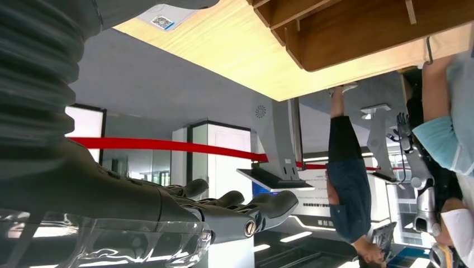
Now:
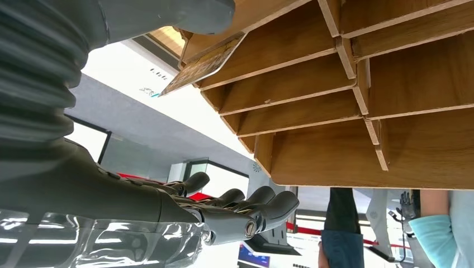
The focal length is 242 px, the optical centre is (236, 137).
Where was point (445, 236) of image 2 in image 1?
[447, 134]
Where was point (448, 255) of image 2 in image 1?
[450, 151]
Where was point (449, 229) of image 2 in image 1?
[451, 128]
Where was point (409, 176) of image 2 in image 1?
[438, 21]
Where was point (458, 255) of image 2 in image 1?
[459, 148]
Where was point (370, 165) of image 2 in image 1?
[398, 25]
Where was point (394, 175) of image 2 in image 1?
[423, 25]
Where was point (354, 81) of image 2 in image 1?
out of view
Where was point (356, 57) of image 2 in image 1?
out of view
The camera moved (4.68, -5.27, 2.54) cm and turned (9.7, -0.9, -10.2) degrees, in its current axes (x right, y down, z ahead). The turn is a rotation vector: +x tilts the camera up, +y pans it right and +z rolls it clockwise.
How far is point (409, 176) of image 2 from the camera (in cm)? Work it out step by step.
Same point in image 1: (438, 21)
Lens distortion: small
Without the rotation = (438, 21) rotated by (-9.7, 0.9, 10.2) degrees = (447, 102)
Disparity in y = 102 - 176 = -74 px
Pixels from centre = 102 - 137 = -35 px
Depth = (focal length · move down - pixels from centre · move ahead) / disparity = (242 · (-5.27) - (-35) · 2.54) / (-74) = (-1275.34 - (-88.9)) / (-74) = -1186.44 / (-74) = 16.0 cm
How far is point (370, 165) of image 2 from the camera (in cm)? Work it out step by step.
Same point in image 1: (398, 25)
Lens distortion: small
Without the rotation = (398, 25) rotated by (-9.7, 0.9, 10.2) degrees = (408, 99)
Disparity in y = 99 - 165 = -66 px
Pixels from centre = 99 - 137 = -38 px
Depth = (focal length · move down - pixels from centre · move ahead) / disparity = (242 · (-5.27) - (-38) · 2.54) / (-66) = (-1275.34 - (-96.52)) / (-66) = -1178.82 / (-66) = 17.9 cm
